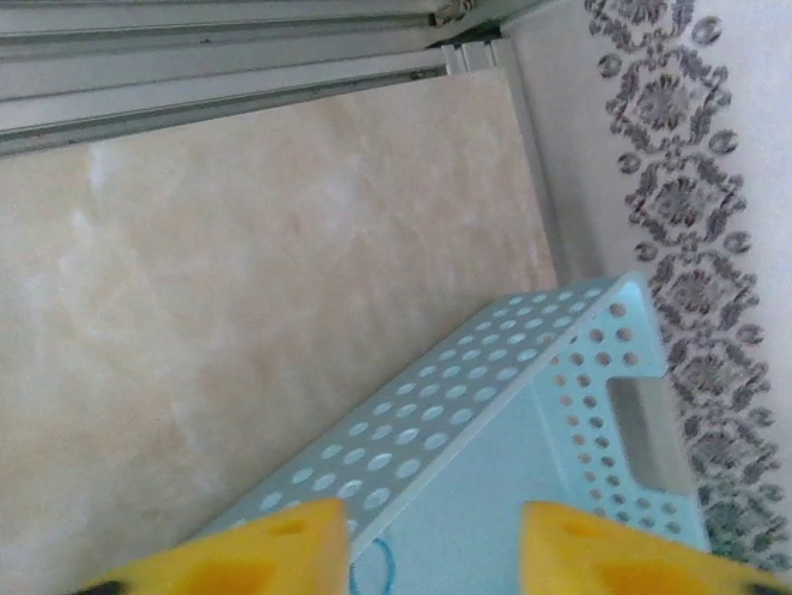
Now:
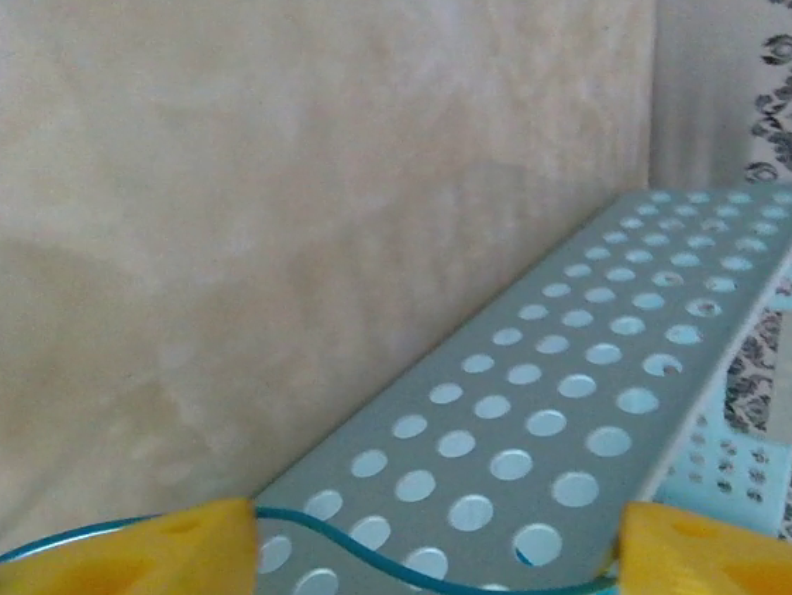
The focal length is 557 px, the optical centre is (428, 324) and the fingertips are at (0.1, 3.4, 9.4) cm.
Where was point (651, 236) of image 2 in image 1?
[507, 322]
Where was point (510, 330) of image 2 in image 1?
[386, 404]
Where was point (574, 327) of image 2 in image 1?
[424, 397]
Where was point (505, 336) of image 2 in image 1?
[381, 408]
